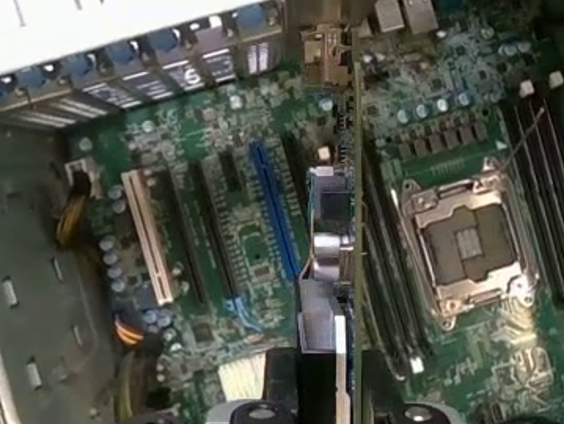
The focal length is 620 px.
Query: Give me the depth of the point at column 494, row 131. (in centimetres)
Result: 40.3 centimetres
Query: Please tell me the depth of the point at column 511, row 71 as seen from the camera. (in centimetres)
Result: 39.9 centimetres
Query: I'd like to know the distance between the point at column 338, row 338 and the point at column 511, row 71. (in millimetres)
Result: 306 millimetres
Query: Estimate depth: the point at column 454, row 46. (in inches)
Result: 15.6 inches
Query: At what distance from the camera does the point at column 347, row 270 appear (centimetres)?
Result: 16.7 centimetres
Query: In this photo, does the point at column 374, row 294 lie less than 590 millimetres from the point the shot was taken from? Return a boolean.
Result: True
